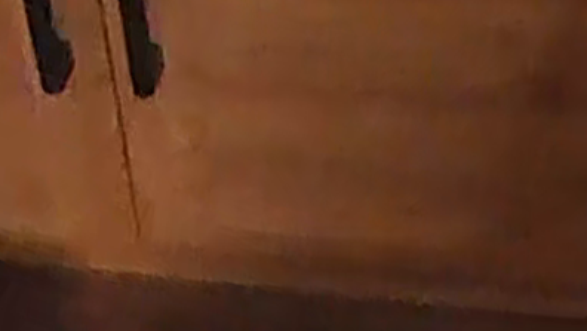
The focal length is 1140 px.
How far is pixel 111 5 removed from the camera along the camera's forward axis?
850mm

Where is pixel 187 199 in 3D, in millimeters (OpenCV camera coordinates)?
(-91, 29, 969)

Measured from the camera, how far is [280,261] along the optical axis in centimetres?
99.9

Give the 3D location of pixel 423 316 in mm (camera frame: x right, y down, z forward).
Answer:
(116, 135, 1009)

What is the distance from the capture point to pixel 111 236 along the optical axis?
100.8 cm

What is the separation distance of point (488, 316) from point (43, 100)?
1.400ft

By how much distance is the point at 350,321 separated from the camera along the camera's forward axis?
100.8 cm

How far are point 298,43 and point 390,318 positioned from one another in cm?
29.9

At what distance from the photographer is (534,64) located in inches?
33.31

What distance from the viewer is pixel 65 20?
34.00 inches

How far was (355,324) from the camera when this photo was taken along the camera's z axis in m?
1.007

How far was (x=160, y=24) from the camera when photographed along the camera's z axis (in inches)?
33.74

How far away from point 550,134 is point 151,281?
0.379m

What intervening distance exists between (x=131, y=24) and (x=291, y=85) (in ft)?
0.422

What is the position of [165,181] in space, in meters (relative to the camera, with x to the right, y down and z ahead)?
(-0.108, 0.014, 0.960)

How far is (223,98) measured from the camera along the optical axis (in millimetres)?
886
